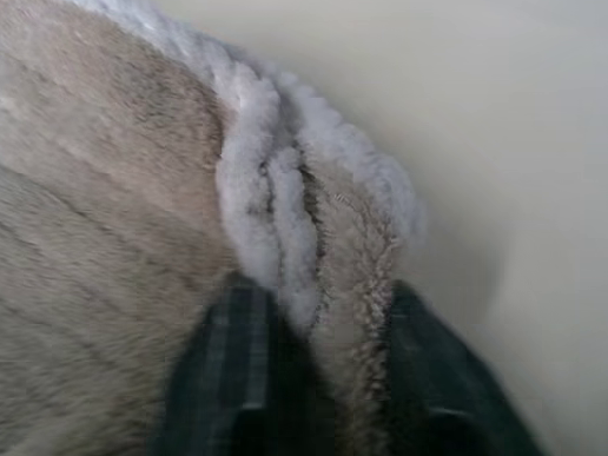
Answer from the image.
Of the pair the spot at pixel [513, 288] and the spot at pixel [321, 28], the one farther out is the spot at pixel [321, 28].
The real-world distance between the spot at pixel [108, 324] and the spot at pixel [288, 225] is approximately 4 centimetres.
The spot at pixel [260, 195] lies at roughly 9 centimetres from the camera.
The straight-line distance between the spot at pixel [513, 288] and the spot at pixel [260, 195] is 6 centimetres.
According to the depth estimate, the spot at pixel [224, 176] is 9 centimetres from the camera.
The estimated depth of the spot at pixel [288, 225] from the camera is 9 centimetres.
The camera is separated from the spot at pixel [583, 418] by 9 centimetres.
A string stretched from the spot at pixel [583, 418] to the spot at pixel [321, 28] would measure 13 centimetres.
